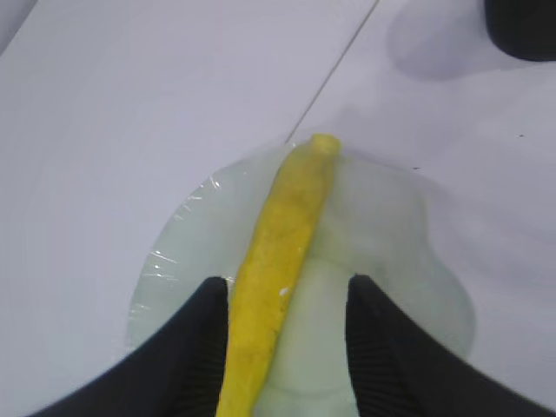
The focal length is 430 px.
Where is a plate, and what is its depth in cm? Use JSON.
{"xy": [391, 235], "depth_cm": 27.6}
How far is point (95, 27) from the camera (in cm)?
53.5
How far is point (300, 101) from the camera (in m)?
0.348
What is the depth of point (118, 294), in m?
0.371
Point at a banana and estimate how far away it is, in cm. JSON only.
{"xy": [287, 218], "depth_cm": 26.7}
